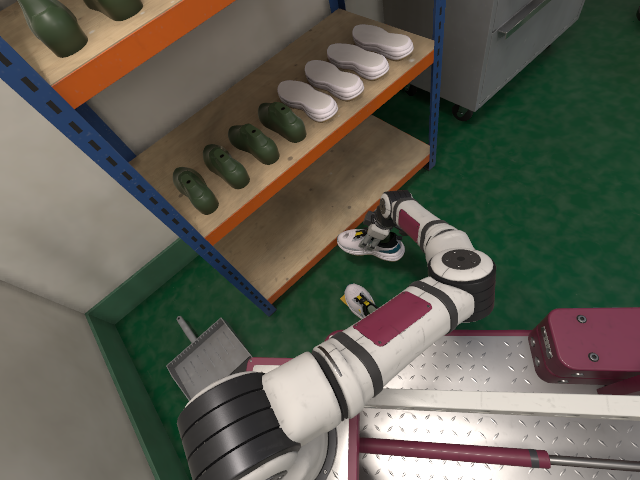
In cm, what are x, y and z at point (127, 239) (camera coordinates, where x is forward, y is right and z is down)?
(124.1, -68.4, -0.2)

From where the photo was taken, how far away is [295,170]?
3.003 feet

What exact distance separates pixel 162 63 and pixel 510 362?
1197 mm

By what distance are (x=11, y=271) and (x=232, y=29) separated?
986 mm

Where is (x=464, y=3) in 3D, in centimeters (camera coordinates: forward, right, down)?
(110.3, 45.6, -74.6)

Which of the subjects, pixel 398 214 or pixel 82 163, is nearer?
pixel 398 214

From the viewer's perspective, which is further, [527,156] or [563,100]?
[563,100]

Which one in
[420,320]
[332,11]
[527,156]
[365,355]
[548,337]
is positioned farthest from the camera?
[527,156]

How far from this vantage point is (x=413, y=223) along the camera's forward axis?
2.411 feet

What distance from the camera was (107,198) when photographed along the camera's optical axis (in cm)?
110.9

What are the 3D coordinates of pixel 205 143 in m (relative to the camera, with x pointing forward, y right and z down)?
(1.025, -0.336, -0.283)

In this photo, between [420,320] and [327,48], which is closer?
[420,320]

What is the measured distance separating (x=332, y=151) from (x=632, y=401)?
1216 millimetres

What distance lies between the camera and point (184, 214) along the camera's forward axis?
89.9cm

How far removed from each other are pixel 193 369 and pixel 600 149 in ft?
5.551

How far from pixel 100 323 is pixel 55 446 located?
2.040 feet

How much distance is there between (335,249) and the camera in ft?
4.434

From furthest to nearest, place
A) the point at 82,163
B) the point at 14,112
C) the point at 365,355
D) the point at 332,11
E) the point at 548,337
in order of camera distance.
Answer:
the point at 332,11 > the point at 82,163 > the point at 14,112 > the point at 548,337 > the point at 365,355

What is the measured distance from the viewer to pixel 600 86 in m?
1.446

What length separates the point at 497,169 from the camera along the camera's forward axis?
136.2cm

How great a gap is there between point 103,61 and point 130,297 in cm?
109.1

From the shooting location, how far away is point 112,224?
1.171 m

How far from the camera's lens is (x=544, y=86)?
1517mm
